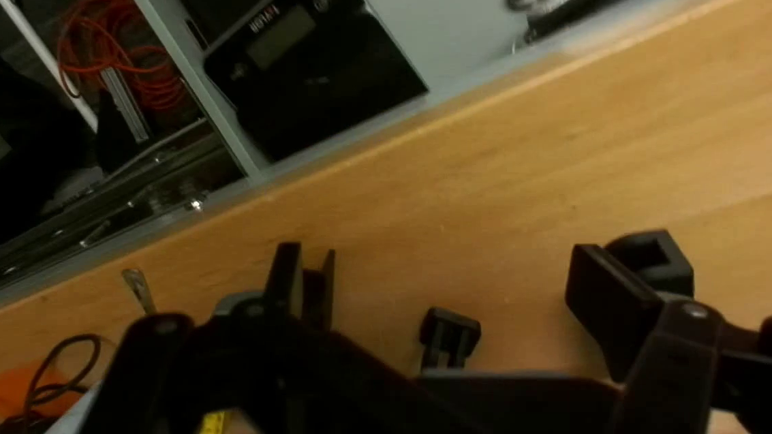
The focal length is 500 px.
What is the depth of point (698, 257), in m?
0.312
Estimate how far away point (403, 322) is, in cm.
38.2
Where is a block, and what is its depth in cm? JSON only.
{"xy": [657, 259], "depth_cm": 27.8}
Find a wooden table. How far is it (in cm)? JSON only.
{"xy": [504, 168], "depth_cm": 31.1}
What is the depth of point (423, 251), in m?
0.350
